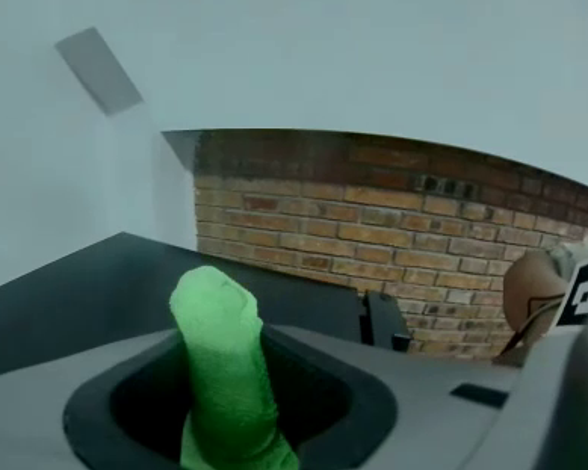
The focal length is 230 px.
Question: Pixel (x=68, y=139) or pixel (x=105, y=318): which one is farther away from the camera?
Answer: Between pixel (x=68, y=139) and pixel (x=105, y=318), the more distant from the lens is pixel (x=68, y=139).

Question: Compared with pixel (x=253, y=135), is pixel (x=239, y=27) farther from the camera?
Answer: No.

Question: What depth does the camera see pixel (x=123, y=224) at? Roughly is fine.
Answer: In camera coordinates, pixel (x=123, y=224) has a depth of 0.54 meters.

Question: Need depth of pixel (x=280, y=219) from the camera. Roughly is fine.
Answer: The range from the camera to pixel (x=280, y=219) is 0.73 meters.

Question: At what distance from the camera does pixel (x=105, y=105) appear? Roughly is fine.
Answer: Relative to the camera, pixel (x=105, y=105) sits at a depth of 0.40 meters.

